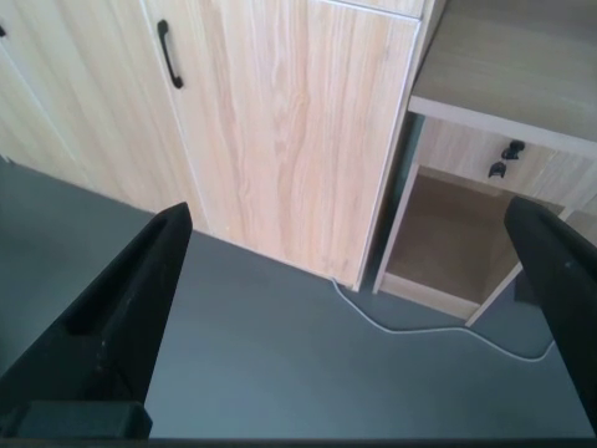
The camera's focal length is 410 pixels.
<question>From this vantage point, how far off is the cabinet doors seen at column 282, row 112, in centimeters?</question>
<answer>Approximately 70.2 centimeters</answer>
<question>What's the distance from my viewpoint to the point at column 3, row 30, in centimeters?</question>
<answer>Approximately 83.2 centimeters</answer>
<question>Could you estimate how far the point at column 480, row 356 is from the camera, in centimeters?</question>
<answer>Approximately 103.3 centimeters</answer>
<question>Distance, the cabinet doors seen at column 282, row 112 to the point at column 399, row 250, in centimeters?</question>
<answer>Approximately 53.4 centimeters</answer>
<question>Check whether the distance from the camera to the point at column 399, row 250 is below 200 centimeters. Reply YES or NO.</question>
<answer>YES</answer>
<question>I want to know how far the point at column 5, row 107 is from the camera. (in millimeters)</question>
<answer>Approximately 1052 millimeters</answer>
